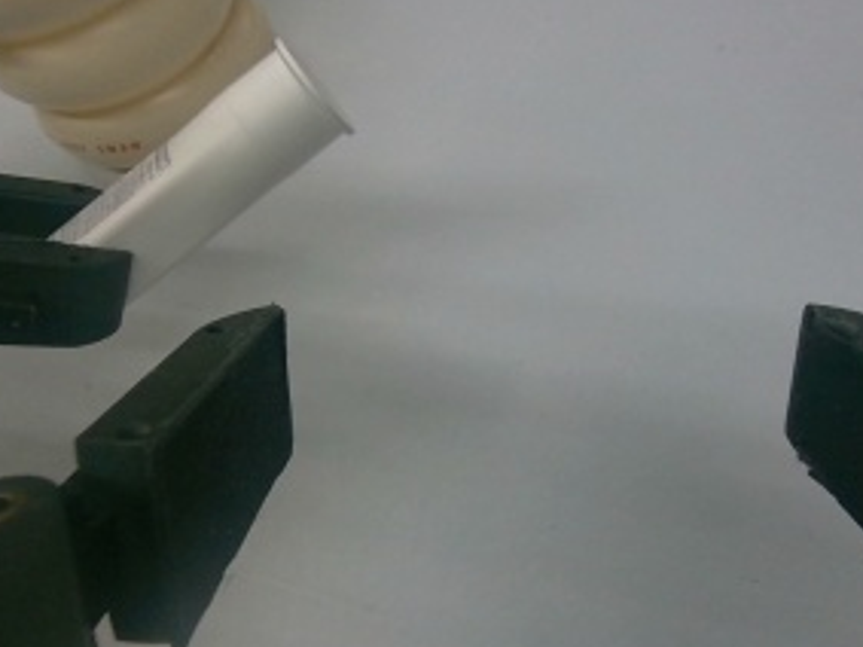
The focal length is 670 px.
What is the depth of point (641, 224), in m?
0.213
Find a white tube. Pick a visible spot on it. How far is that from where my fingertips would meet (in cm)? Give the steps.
Where the fingertips would meet: pixel (530, 339), depth ≈ 11.2 cm
White tube: pixel (269, 123), depth ≈ 14.6 cm
Forward = object depth − fingertip depth = 14.6 − 11.2 = 3.4 cm
Right of the fingertips ≈ -5.5 cm
Down from the fingertips ≈ -4.6 cm
Straight-line distance = √(forward² + right² + down²) = √(3.4² + (-5.5)² + (-4.6)²) = 7.9 cm
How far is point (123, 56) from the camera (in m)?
0.227
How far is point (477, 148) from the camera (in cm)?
24.3
